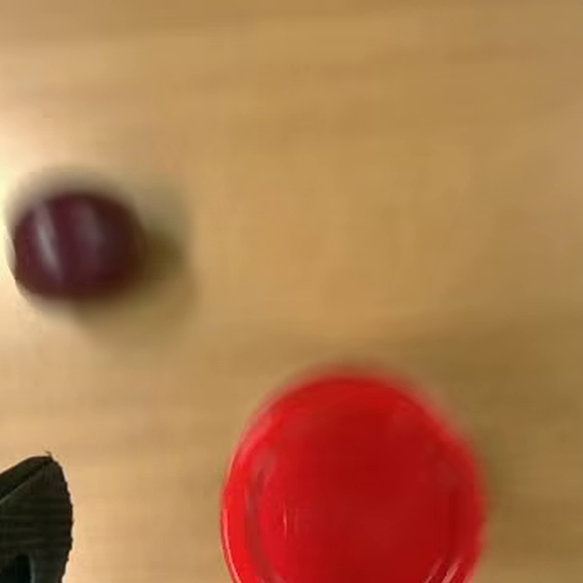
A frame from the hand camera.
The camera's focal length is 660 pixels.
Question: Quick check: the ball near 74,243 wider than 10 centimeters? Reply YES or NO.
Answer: NO

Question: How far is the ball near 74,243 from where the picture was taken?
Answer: The camera is 0.249 meters from the ball near 74,243.

